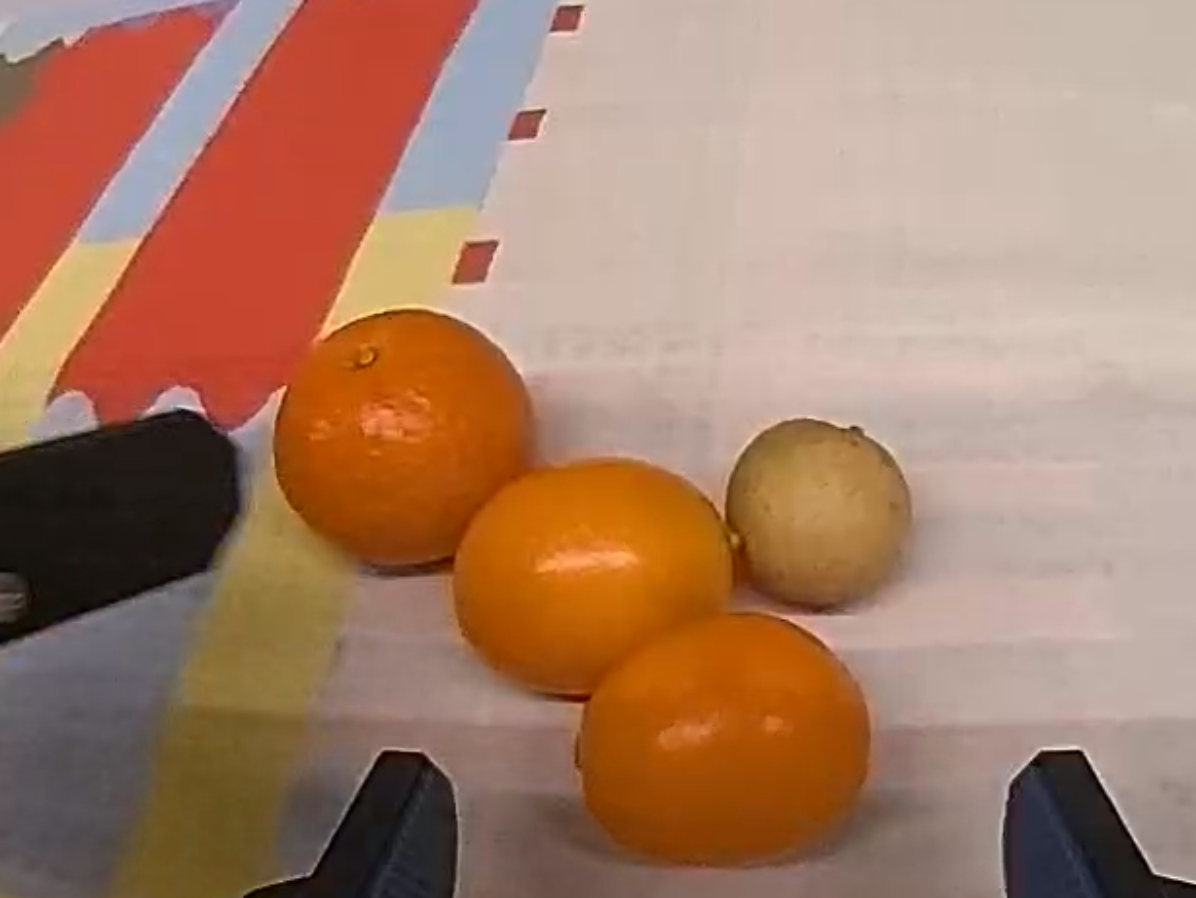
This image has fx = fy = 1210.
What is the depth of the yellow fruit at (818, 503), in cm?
16.4
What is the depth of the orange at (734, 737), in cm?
14.4
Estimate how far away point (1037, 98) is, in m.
0.25
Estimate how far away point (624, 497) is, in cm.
15.4
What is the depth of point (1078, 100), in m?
0.25
